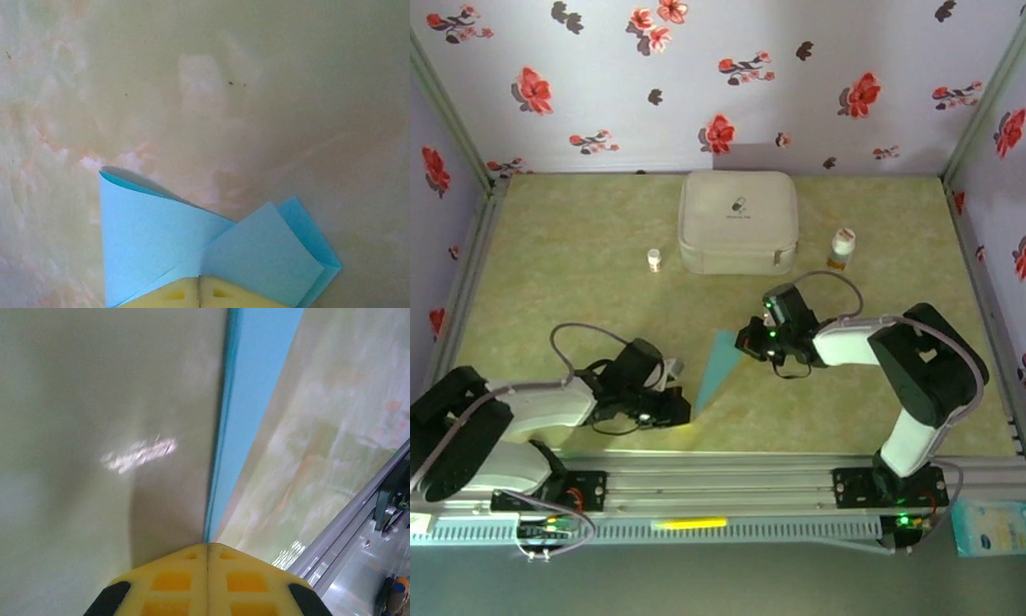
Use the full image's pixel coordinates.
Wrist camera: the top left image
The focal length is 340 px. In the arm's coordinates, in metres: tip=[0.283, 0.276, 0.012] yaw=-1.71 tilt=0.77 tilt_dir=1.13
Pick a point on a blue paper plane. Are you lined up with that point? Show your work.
Blue paper plane: at (165, 247)
Where the gripper would land if it went straight down: (205, 288)
Error right in the picture: about -0.013 m
Error up in the picture: about 0.009 m
Picture right, in the arm's axes = (cos(yaw), sin(yaw)) = (cos(-1.71), sin(-1.71)) = (-0.139, -0.990)
Picture up, in the arm's axes = (-sin(yaw), cos(yaw)) = (0.990, -0.139)
Move = error right * picture right + error up * picture up = -0.013 * (-0.139, -0.990) + 0.009 * (0.990, -0.139) = (0.011, 0.012) m
Goal = tip + move = (0.283, 0.276) + (0.011, 0.012) = (0.294, 0.288) m
Length of the move = sqrt(0.011^2 + 0.012^2) = 0.016 m
Lined up (within 0.02 m)? 0.016 < 0.02, so yes
